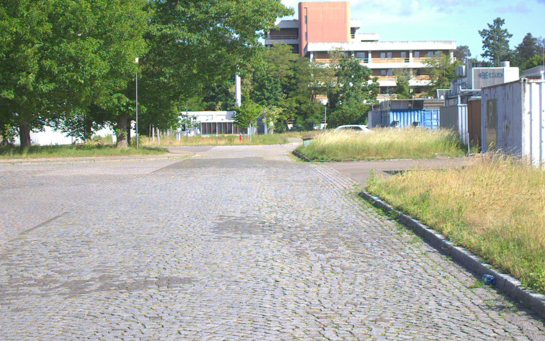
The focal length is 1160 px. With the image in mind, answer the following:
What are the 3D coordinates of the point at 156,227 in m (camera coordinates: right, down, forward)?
(-1.73, 0.83, 17.21)

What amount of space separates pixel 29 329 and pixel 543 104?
2302 cm

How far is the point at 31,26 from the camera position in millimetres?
50188

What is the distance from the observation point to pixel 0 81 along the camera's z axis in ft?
170

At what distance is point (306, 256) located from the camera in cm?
1360

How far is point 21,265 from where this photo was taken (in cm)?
1297

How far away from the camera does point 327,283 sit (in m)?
11.3

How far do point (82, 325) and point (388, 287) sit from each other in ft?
11.5

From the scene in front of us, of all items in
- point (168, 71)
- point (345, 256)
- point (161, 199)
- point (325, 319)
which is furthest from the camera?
point (168, 71)

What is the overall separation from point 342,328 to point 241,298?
4.68 ft

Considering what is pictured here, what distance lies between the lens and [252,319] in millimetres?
9036

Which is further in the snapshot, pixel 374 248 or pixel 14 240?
pixel 14 240

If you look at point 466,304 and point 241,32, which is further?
point 241,32

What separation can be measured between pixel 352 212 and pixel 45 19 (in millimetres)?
32201

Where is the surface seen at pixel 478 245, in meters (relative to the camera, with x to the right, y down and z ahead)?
(2.42, 0.88, 13.56)

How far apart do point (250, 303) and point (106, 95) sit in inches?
1847

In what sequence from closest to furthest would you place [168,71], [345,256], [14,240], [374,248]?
[345,256] < [374,248] < [14,240] < [168,71]

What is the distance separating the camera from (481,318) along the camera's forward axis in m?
9.60

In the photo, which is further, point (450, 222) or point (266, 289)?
point (450, 222)

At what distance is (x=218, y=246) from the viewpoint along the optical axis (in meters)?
14.4

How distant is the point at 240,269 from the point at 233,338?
3.78 metres

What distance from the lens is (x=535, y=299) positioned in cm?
1010

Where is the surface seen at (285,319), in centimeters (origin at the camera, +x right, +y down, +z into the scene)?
(10, 115, 901)
